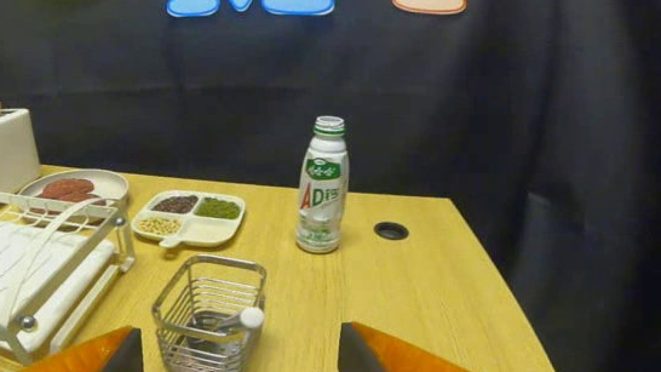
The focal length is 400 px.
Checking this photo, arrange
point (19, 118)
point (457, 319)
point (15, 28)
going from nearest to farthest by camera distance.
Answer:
point (457, 319) → point (19, 118) → point (15, 28)

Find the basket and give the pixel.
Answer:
(210, 320)

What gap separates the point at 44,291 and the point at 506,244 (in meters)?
0.918

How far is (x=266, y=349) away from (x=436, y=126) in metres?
0.649

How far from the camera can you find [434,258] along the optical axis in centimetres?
54.3

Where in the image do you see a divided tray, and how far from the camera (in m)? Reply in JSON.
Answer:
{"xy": [189, 217], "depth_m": 0.556}

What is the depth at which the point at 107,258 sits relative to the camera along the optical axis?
16.35 inches

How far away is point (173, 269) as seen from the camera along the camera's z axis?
454 millimetres

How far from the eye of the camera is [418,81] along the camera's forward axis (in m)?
0.793

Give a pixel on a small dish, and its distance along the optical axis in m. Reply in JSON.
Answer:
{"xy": [75, 189], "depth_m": 0.598}

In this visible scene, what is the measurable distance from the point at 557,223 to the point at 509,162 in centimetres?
19.5

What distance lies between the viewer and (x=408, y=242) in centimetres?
59.0

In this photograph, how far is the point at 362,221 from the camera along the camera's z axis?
65.4 centimetres

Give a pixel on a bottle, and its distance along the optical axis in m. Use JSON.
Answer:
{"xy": [322, 186], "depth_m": 0.493}

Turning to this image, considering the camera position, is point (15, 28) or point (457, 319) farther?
point (15, 28)

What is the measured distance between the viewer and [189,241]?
1.628 feet

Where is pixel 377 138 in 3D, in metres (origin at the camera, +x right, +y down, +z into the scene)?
(0.101, -0.113, 0.834)

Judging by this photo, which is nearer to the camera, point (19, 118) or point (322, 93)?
point (19, 118)

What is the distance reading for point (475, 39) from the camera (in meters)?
0.761

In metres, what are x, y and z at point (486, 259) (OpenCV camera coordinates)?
(0.234, 0.122, 0.547)

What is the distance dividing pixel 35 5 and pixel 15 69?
18.4 cm
